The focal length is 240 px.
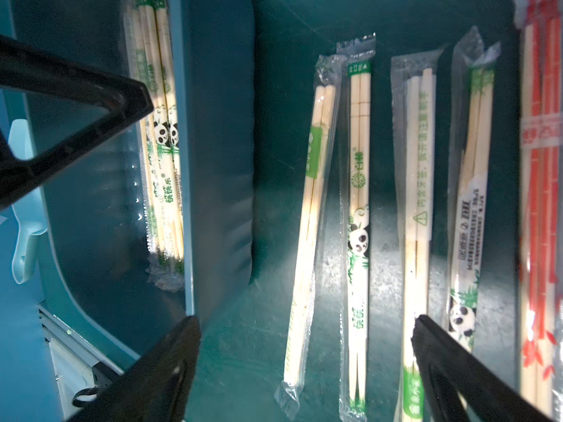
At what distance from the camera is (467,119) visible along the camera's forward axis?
0.327ft

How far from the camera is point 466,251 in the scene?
10.9 cm

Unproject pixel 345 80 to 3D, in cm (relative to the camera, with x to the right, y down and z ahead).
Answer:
(3.5, -6.7, 12.5)

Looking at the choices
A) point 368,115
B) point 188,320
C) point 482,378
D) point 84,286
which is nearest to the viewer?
point 482,378

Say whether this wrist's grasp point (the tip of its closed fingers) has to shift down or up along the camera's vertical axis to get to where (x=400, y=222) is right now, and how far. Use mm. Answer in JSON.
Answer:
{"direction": "up", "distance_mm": 42}

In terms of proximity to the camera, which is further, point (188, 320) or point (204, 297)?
point (204, 297)

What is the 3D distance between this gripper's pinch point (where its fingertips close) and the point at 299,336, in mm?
88

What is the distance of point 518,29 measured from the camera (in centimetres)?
8.6

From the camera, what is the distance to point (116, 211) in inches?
9.37

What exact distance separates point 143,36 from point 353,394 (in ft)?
0.97

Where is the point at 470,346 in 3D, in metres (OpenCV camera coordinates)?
(0.099, 0.065, 0.117)

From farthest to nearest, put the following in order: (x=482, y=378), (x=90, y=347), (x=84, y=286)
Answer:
(x=90, y=347) > (x=84, y=286) > (x=482, y=378)

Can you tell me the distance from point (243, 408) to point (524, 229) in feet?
0.83

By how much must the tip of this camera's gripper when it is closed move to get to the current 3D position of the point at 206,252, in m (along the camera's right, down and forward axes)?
(-0.047, -0.028, 0.030)

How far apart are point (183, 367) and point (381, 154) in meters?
0.13

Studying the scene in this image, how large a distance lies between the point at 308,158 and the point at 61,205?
0.20m

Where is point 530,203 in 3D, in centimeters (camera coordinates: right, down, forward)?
(10.7, -0.3, 9.2)

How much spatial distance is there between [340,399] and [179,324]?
0.14 meters

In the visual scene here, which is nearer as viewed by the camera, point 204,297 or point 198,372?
point 204,297

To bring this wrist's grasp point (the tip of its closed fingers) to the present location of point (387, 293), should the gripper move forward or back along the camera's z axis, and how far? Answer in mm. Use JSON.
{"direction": "forward", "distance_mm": 40}

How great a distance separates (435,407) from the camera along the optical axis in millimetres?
79

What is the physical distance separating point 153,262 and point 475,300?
0.25m

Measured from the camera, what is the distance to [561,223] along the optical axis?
9.0 centimetres

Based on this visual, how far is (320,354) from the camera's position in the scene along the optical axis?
17.1 cm

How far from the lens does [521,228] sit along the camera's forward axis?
0.319 feet

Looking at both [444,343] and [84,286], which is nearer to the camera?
[444,343]

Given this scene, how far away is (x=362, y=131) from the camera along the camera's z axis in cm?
12.4
